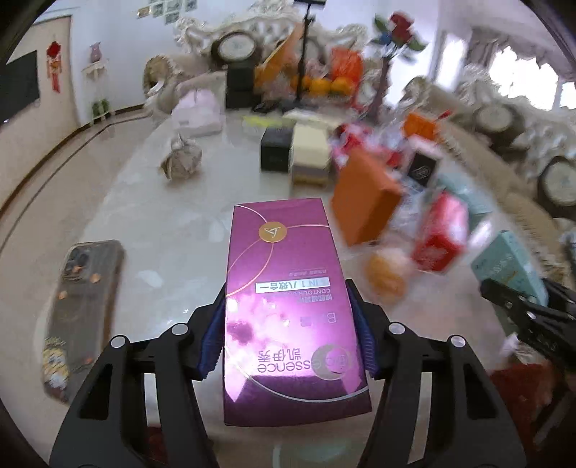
Q: Which one is farther, camera-wise: the spot at 250,280 or the spot at 297,99? Use a full sentence.
A: As for the spot at 250,280 and the spot at 297,99, the farther away is the spot at 297,99.
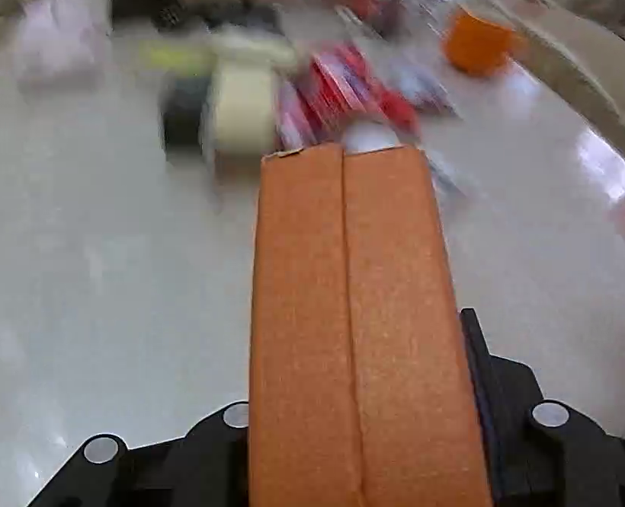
Q: Which one is farther, camera-wise: the spot at 245,240 or the spot at 334,312? Use a full sentence.
A: As for the spot at 245,240 and the spot at 334,312, the farther away is the spot at 245,240.
